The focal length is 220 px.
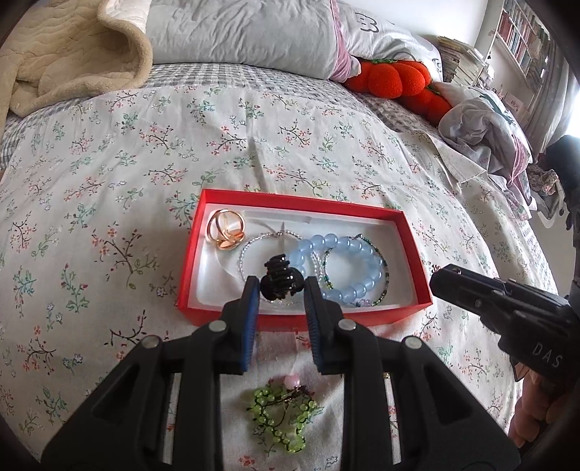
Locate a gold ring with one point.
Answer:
(225,234)

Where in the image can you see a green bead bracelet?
[285, 413]

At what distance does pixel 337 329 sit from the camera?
0.245ft

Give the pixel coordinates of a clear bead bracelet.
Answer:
(250, 249)

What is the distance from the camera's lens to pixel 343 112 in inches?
15.18

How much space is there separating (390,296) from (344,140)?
30.0cm

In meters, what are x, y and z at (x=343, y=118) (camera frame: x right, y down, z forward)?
(0.121, -0.209, 0.377)

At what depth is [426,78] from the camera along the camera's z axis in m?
0.547

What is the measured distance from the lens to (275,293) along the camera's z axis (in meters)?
0.111

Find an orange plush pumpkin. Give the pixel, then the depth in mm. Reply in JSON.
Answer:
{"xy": [394, 78], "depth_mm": 539}

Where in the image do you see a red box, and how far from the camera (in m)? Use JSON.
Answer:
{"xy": [413, 246], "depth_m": 0.166}

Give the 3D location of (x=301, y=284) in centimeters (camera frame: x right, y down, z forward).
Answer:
(1.1, 3.0, 11.6)

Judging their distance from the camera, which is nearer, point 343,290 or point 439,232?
point 343,290

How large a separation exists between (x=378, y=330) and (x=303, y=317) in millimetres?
99

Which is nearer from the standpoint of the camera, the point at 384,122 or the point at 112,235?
the point at 112,235

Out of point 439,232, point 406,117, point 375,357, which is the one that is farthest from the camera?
point 406,117

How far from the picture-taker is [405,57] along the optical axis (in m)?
0.542

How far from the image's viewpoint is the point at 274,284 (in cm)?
11.1

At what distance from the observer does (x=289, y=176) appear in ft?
0.887

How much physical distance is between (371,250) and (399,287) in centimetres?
4.0

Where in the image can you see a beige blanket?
(65, 61)

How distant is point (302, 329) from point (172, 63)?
0.700m

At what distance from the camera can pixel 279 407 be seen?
12.4cm
